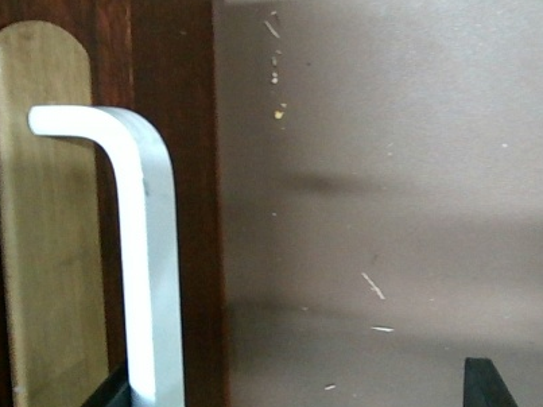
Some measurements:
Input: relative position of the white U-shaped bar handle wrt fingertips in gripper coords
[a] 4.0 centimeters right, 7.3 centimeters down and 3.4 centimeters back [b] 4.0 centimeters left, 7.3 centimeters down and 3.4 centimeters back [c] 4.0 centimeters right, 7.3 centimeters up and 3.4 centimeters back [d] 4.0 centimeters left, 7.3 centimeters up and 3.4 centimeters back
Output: [d] 4.0 centimeters left, 7.3 centimeters up and 3.4 centimeters back
